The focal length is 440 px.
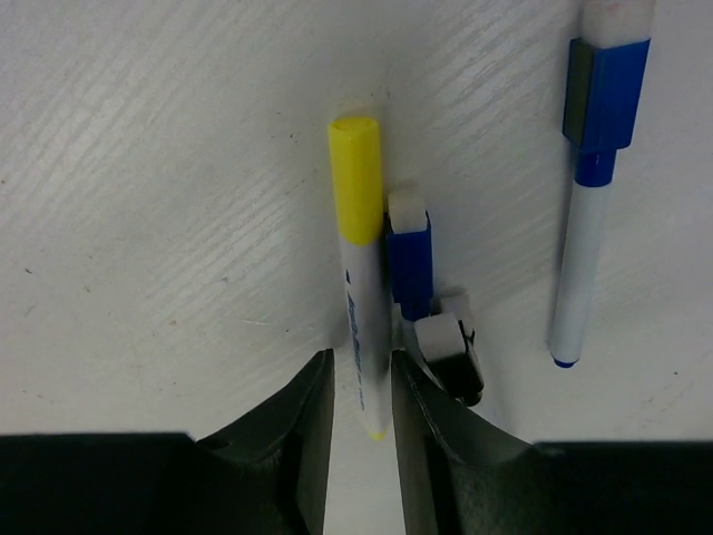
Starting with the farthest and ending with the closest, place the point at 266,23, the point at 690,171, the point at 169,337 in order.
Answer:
1. the point at 169,337
2. the point at 690,171
3. the point at 266,23

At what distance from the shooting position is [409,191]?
116 mm

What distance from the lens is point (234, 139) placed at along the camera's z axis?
0.360 feet

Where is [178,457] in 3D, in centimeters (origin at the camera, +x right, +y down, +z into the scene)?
(-1.7, 1.6, 3.9)

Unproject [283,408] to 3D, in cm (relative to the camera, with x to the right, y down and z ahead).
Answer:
(-1.9, 3.1, 10.0)

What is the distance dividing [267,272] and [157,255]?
0.033 m

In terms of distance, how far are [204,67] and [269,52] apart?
0.016 metres

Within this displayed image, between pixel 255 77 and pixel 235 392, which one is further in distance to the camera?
pixel 235 392

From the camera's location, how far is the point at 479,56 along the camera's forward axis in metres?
0.099

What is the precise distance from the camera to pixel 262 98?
104mm

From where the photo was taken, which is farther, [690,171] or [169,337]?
[169,337]

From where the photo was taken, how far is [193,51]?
0.098 meters

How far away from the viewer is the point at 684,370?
162 mm

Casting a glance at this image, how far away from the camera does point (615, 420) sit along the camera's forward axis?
180 millimetres

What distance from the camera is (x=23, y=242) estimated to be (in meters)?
0.127

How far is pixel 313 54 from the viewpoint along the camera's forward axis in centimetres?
9.9

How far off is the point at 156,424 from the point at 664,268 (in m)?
0.194

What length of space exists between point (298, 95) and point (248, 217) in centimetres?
3.7

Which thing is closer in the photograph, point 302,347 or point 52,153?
point 52,153

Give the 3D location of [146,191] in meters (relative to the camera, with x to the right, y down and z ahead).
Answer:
(-0.059, -0.023, 0.118)

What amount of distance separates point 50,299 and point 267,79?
102mm

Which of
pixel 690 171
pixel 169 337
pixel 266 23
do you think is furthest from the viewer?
pixel 169 337

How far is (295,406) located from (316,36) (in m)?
0.084
